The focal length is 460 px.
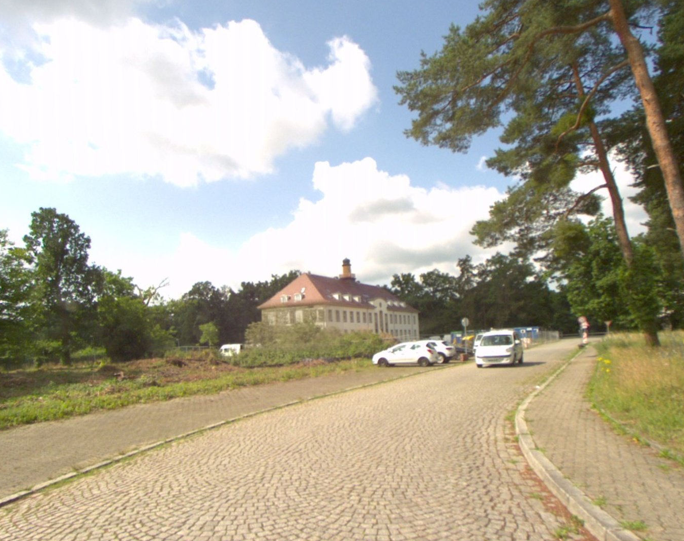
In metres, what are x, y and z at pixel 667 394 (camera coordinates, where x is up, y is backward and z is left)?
(-2.24, -8.51, -5.70)

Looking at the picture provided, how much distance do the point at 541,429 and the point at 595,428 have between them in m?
0.80

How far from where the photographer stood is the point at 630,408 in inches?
322

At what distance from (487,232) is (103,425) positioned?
23022 millimetres

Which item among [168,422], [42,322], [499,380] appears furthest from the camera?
[42,322]

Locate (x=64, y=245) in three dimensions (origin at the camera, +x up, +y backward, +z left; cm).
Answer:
(335, -5968, 3712)

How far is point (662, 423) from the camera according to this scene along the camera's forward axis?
692 cm

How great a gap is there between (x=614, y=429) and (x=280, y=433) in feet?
18.0

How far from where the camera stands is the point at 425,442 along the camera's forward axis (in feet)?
24.5

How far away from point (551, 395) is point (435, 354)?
606 inches

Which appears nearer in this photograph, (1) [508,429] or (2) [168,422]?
(1) [508,429]

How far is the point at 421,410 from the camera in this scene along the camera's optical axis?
35.1 feet

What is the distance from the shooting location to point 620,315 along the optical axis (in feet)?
222

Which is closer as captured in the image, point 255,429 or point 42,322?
point 255,429

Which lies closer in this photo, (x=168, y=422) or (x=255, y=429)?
(x=255, y=429)

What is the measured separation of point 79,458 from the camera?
23.9 feet

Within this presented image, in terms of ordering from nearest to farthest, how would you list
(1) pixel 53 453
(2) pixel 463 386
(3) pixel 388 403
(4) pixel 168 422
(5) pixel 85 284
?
(1) pixel 53 453 → (4) pixel 168 422 → (3) pixel 388 403 → (2) pixel 463 386 → (5) pixel 85 284

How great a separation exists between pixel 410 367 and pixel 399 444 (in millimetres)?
21301

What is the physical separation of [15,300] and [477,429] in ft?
169

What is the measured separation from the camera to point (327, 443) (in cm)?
762

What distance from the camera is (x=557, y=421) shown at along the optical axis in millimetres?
8628

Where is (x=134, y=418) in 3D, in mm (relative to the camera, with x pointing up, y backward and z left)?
(-3906, -11378, 5558)

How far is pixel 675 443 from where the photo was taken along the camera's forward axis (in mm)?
5990
